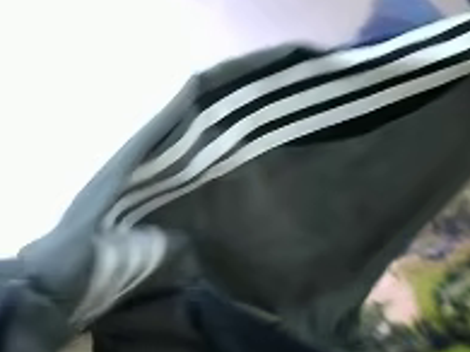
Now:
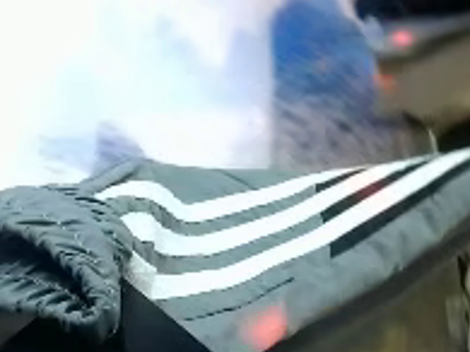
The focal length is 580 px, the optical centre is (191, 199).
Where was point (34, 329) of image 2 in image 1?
on the gripper
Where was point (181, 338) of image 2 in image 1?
on the gripper
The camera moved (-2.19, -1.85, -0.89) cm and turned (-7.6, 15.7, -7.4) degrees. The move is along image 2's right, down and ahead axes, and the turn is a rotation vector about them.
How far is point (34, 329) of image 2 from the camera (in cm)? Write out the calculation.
In image 1: it moves with the camera, so can't triangulate
Estimated depth ≈ 12.4 cm
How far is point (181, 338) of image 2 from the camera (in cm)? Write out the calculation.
In image 1: it moves with the camera, so can't triangulate
Estimated depth ≈ 12.2 cm
